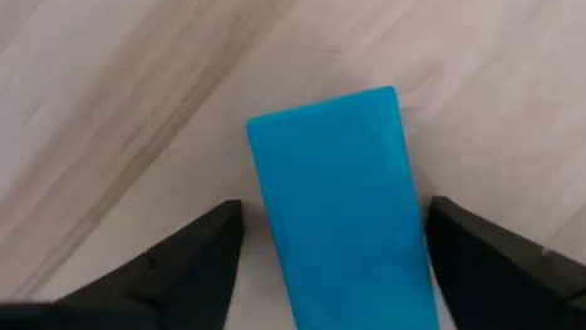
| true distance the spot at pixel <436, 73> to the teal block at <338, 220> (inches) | 1.7 |
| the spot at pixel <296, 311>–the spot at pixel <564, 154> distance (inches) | 2.9 |
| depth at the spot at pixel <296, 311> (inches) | 3.5 |
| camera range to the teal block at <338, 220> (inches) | 3.3 |
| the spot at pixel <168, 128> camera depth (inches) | 3.8 |
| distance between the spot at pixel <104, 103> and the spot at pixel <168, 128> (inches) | 0.6 |
